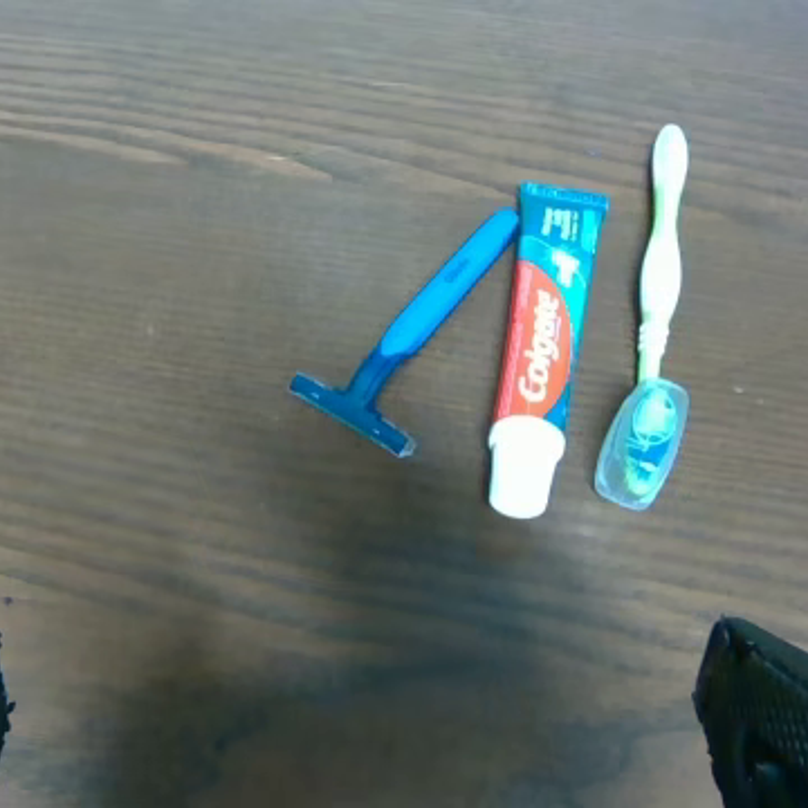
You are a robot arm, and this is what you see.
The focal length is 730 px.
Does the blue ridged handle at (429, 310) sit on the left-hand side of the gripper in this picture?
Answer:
No.
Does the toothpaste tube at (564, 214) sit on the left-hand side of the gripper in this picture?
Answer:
No.
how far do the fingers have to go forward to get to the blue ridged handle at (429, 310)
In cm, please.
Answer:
Approx. 15.6 cm.
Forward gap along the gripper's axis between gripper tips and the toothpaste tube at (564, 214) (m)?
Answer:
Approx. 0.207 m.
